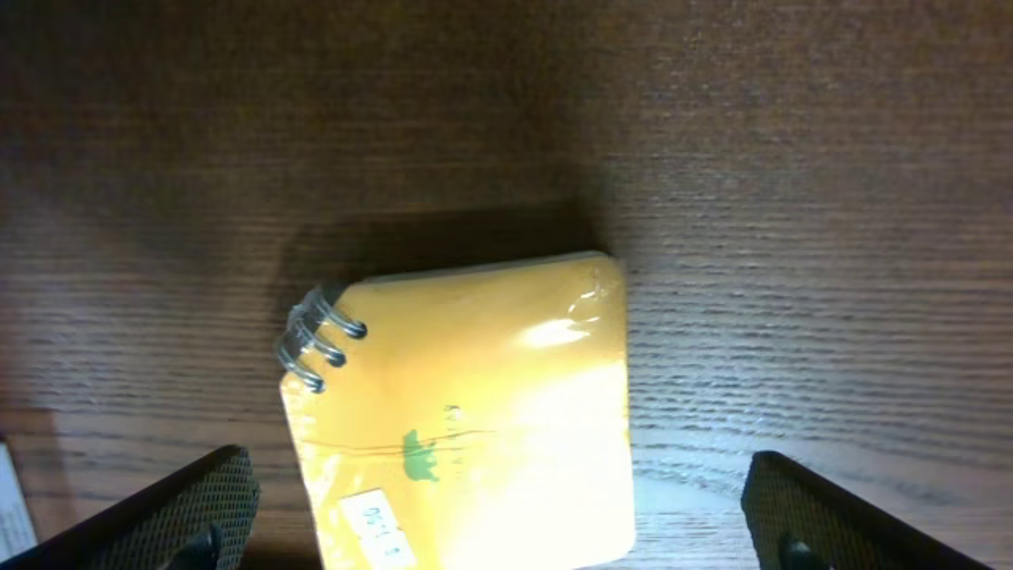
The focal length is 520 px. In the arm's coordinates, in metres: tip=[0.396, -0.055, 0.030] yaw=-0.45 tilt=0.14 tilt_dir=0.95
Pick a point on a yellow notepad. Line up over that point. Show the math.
Yellow notepad: at (474, 414)
Where the gripper would land: (499, 419)
Gap right in the picture: about -0.006 m
Gap up in the picture: about 0.001 m
Picture right, in the arm's axes = (cos(yaw), sin(yaw)) = (cos(-0.45), sin(-0.45)) = (0.900, -0.435)
Picture up, in the arm's axes = (-sin(yaw), cos(yaw)) = (0.435, 0.900)
Move = gap right * picture right + gap up * picture up = -0.006 * (0.900, -0.435) + 0.001 * (0.435, 0.900) = (-0.005, 0.004) m
Target = tip + move = (0.396, -0.055) + (-0.005, 0.004) = (0.391, -0.051) m
Length of the move = sqrt((-0.005)^2 + 0.004^2) = 0.006 m
Already lined up (within 0.02 m)? 0.006 < 0.02, so yes
